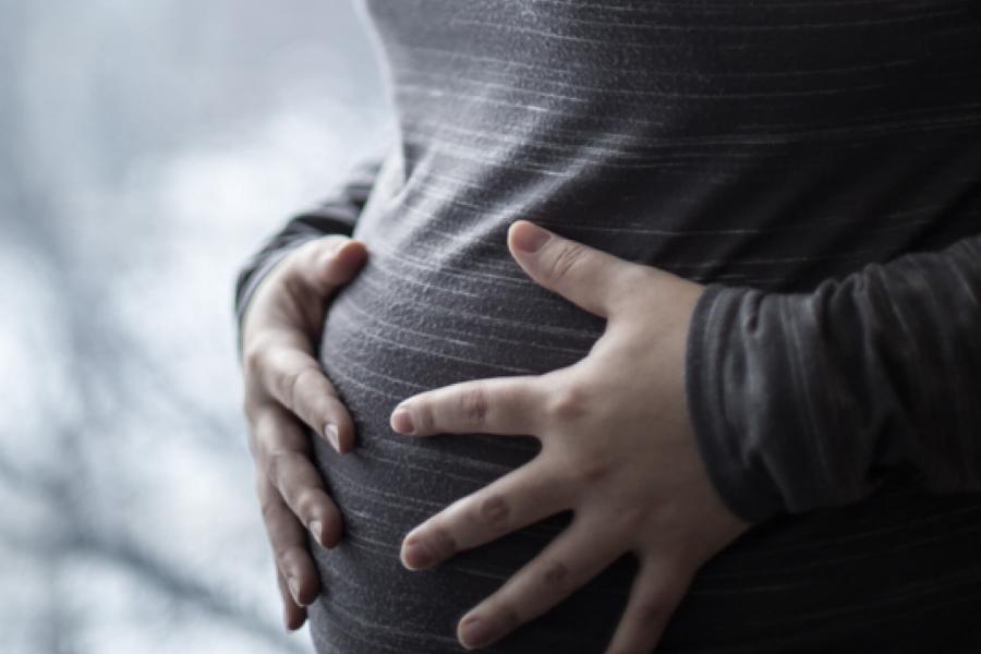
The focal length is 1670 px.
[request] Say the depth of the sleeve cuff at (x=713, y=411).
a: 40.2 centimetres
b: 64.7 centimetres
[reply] b
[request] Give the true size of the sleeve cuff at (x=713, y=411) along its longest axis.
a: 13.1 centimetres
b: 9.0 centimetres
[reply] b
